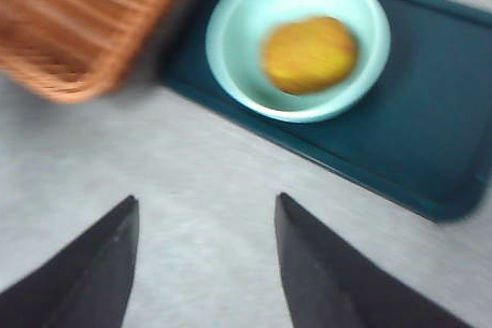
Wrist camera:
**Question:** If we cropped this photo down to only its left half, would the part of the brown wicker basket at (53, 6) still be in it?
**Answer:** yes

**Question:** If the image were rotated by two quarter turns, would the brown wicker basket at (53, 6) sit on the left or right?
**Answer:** right

